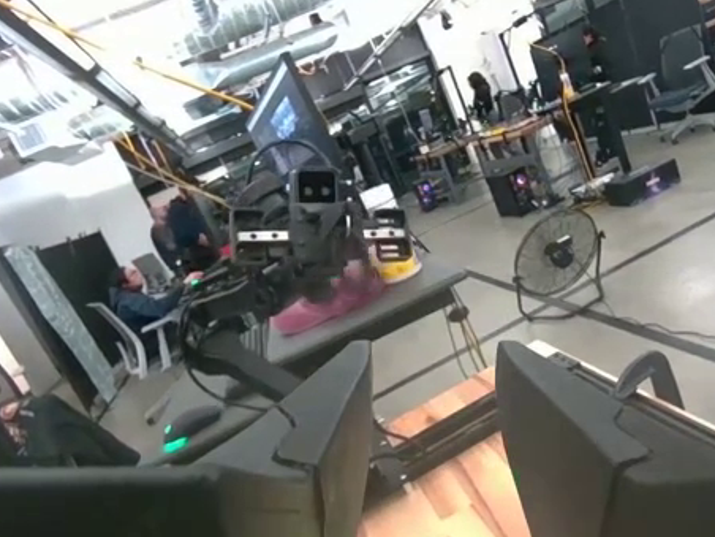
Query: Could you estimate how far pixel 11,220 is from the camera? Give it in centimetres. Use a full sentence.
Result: The camera sees pixel 11,220 at a depth of 521.9 centimetres.
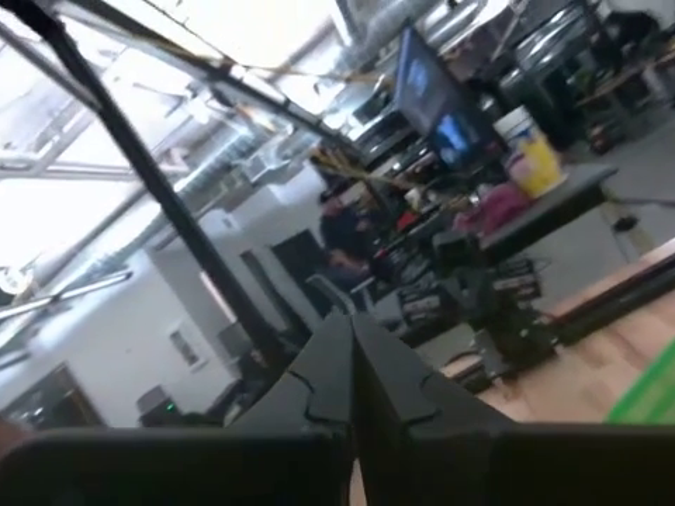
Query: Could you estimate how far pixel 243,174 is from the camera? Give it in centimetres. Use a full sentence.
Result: The camera sees pixel 243,174 at a depth of 508.4 centimetres.
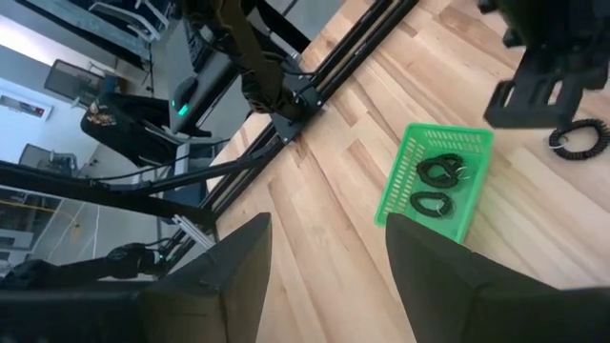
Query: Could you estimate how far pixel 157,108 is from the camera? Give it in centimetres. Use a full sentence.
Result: The camera sees pixel 157,108 at a depth of 161.5 centimetres.
